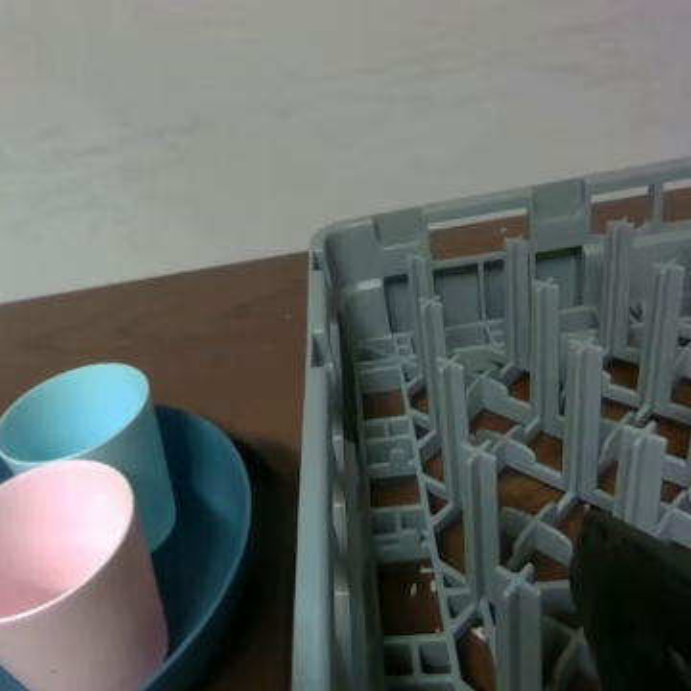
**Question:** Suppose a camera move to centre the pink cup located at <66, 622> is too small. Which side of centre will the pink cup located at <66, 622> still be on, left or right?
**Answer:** left

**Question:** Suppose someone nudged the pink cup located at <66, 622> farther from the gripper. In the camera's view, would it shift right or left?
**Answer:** left

